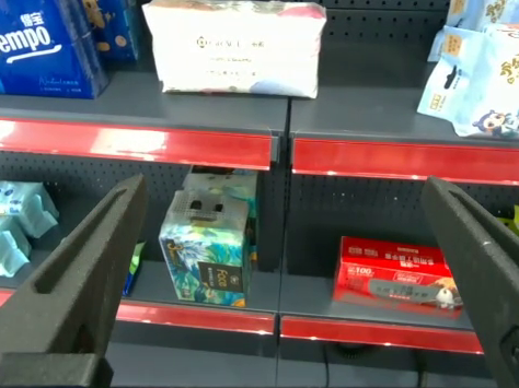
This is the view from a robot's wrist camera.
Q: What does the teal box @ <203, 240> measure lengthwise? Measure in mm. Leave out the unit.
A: 203
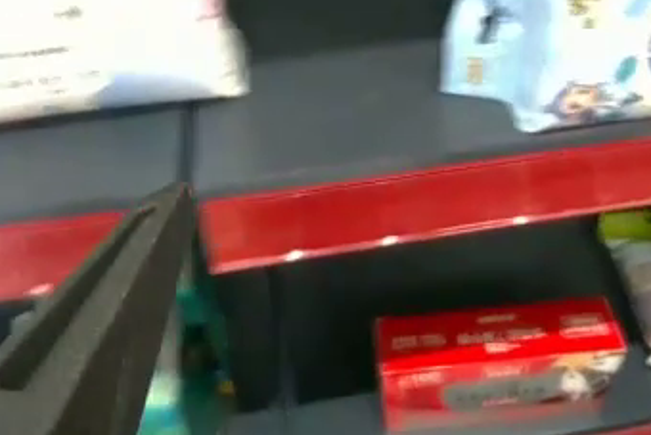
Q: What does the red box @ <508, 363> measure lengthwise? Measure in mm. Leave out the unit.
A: 235
